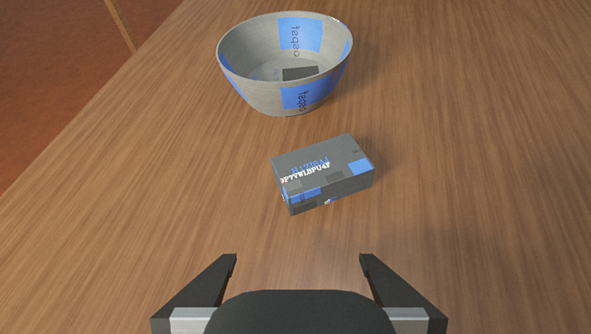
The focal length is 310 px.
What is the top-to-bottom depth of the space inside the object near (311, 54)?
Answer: Around 4.9 cm
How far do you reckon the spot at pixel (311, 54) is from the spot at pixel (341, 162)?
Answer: Around 18.5 cm
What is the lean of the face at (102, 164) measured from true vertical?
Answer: Around 90 degrees
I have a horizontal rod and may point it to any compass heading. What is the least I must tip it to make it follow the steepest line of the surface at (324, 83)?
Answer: Around 75 degrees
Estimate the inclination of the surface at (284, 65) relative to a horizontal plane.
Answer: Around 0 degrees
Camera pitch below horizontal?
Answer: Around 50 degrees
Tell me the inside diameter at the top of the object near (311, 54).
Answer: Around 13.3 cm
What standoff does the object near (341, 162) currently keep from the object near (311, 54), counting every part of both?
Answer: Around 5.3 cm
